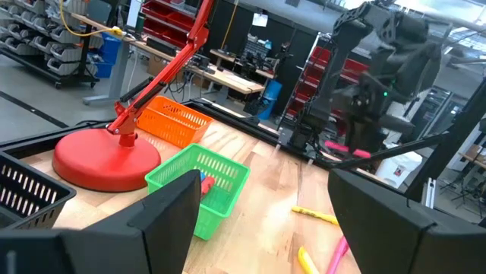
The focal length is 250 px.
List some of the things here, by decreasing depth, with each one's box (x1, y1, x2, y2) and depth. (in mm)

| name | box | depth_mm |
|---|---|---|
| red storage bin | [144, 18, 168, 40] | 5317 |
| red storage bin | [163, 29, 187, 48] | 5257 |
| red storage bin | [167, 11, 194, 31] | 5174 |
| gray storage bin | [5, 38, 42, 56] | 2695 |
| gray storage bin | [47, 58, 97, 75] | 2618 |
| gray storage bin | [31, 36, 58, 54] | 2571 |
| gray storage bin | [50, 44, 82, 62] | 2561 |
| gray storage bin | [50, 26, 80, 43] | 2485 |
| orange plastic basket | [137, 96, 213, 148] | 519 |
| yellow marker | [292, 206, 339, 225] | 485 |
| green plastic basket | [145, 144, 250, 241] | 439 |
| pink marker | [327, 236, 349, 274] | 409 |
| red desk lamp | [52, 0, 213, 192] | 364 |
| black plastic basket | [0, 151, 76, 229] | 250 |

